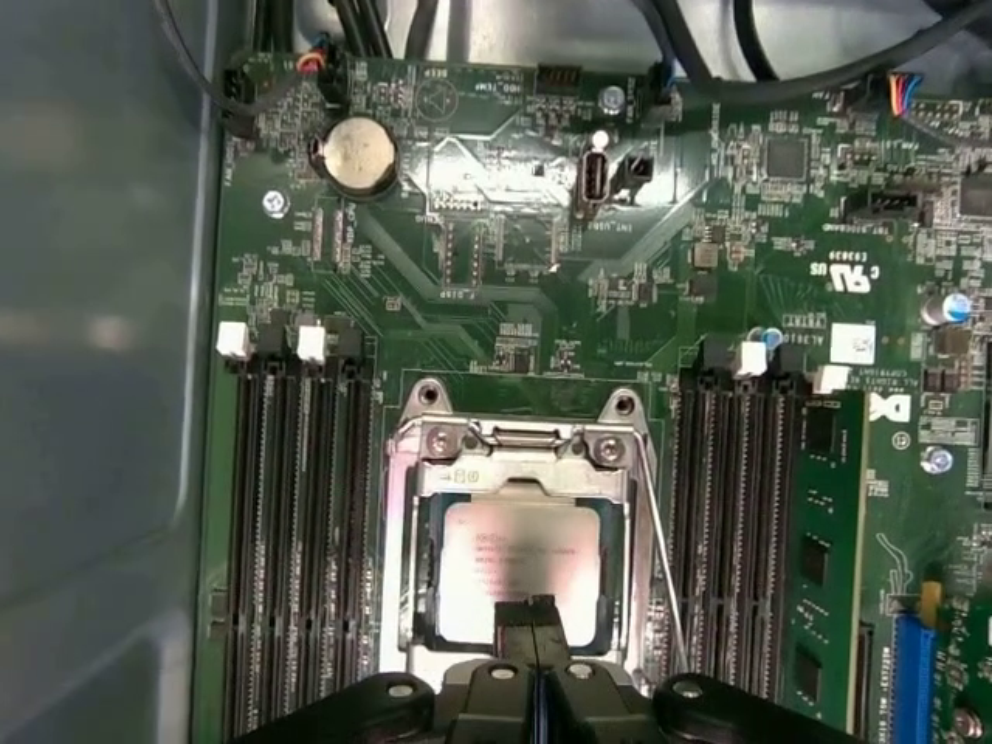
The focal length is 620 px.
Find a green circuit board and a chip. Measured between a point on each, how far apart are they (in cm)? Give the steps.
Green circuit board: at (470, 278), depth ≈ 17.6 cm
Chip: at (786, 158), depth ≈ 17.8 cm
Offset in the image plane ≈ 9.9 cm
Depth offset = 17.8 − 17.6 = 0.2 cm
Distance = √(offset in the image plane² + depth offset²) = √(9.9² + 0.2²) = 9.9 cm
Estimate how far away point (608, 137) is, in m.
0.177
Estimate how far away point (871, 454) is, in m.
0.178
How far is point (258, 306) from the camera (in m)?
0.175
